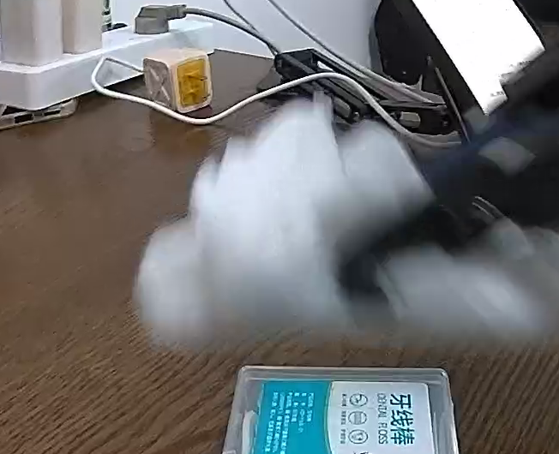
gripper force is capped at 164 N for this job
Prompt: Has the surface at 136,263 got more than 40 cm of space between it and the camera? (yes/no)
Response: no

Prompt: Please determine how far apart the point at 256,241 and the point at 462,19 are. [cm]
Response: ~20.0 cm

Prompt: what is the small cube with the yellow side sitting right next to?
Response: a pale cable

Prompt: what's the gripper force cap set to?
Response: 164 N

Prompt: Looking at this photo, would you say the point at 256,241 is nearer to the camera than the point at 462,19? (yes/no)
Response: yes

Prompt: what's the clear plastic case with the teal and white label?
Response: it's a box of dental floss picks.

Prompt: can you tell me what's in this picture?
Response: a blurry, fluffy white thing by a dark gripper over a brown wood-grain table, with a clear plastic box in front and cables, a power strip and other bits at the back.

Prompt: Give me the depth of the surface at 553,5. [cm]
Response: ~79.4 cm

